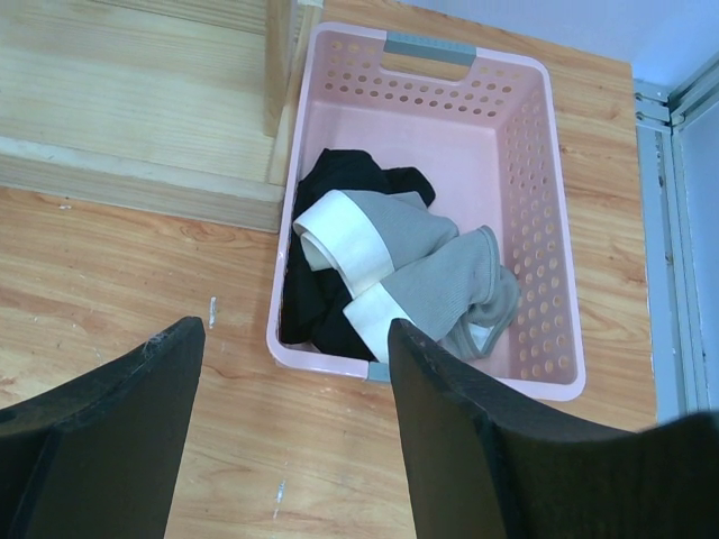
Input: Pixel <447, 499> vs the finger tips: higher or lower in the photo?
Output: lower
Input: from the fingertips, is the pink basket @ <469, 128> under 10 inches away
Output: no
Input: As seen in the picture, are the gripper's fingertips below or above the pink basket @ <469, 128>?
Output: below
